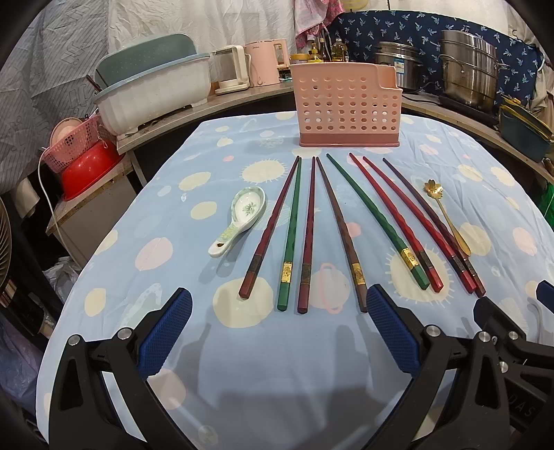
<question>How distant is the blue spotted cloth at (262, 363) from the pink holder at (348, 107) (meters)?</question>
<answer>about 0.344 meters</answer>
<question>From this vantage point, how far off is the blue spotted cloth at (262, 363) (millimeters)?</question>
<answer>about 113 millimeters</answer>
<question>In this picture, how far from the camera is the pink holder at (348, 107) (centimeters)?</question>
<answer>about 28.7 centimeters</answer>
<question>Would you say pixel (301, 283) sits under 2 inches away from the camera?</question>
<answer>no</answer>
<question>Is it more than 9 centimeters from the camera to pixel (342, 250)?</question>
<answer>yes</answer>
